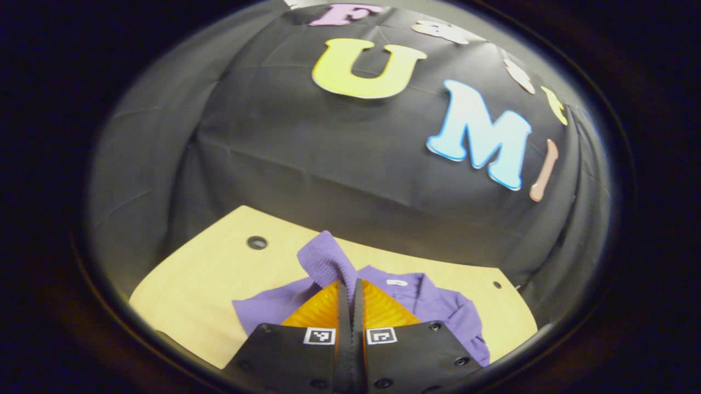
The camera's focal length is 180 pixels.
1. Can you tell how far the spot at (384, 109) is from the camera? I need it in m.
Somewhere near 0.422 m.
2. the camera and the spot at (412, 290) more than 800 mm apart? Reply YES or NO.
NO
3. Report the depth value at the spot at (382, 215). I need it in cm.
Roughly 52.6 cm.
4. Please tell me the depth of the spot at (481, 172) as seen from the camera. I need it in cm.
It's roughly 43.9 cm from the lens.
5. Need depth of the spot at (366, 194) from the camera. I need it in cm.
Its depth is about 50.7 cm.
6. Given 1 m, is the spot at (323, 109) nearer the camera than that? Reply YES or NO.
YES
